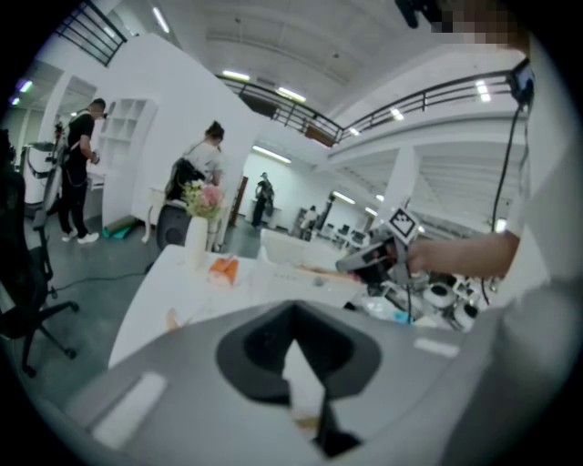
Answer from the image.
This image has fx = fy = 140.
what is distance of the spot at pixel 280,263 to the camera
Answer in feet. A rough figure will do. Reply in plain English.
From where the picture was taken, the spot at pixel 280,263 is about 2 ft away.
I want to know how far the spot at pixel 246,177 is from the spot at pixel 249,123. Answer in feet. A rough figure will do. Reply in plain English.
The 3D distance between the spot at pixel 246,177 and the spot at pixel 249,123 comes to 5 ft.
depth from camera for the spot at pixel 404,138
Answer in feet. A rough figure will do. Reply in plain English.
The spot at pixel 404,138 lies at roughly 4 ft from the camera.
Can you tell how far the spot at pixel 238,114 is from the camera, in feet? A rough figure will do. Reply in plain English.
Measured from the camera, the spot at pixel 238,114 is 5 ft away.
